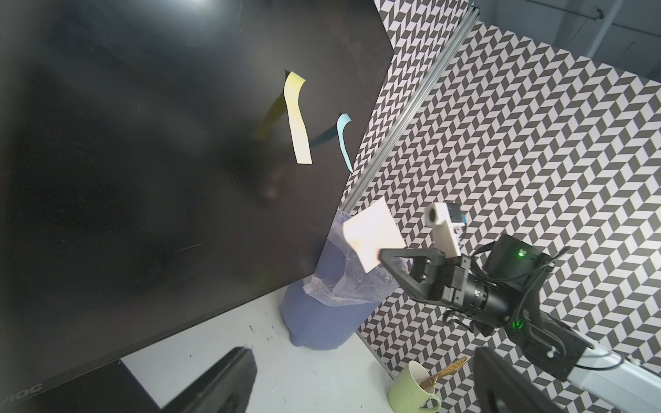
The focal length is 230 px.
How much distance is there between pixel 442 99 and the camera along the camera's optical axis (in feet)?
2.319

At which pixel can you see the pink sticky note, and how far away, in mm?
[372,235], 312 mm

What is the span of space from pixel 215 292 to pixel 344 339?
419 millimetres

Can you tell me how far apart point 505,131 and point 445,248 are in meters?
0.501

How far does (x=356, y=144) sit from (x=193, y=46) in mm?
240

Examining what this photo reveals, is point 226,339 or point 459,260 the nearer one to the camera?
point 459,260

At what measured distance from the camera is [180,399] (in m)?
0.066

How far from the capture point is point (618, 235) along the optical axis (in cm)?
51.9

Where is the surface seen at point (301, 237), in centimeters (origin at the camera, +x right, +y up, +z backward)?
(-6.6, -2.7, -34.3)

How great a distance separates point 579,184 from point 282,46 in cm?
71.2

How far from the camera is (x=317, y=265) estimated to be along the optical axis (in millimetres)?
462

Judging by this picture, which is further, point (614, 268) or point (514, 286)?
point (614, 268)

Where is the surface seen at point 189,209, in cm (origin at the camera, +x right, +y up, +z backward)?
(-12.2, 0.7, -17.9)

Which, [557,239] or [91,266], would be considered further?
[557,239]

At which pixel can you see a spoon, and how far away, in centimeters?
[448,370], 58.3 centimeters

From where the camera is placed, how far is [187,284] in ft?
0.681

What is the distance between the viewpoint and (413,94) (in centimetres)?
72.3

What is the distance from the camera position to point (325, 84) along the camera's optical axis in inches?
9.58

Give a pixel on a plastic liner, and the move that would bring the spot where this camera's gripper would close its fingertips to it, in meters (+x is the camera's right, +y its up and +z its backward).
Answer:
(335,292), offset (-0.022, -0.087, -0.368)

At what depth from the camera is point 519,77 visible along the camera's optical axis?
617 mm
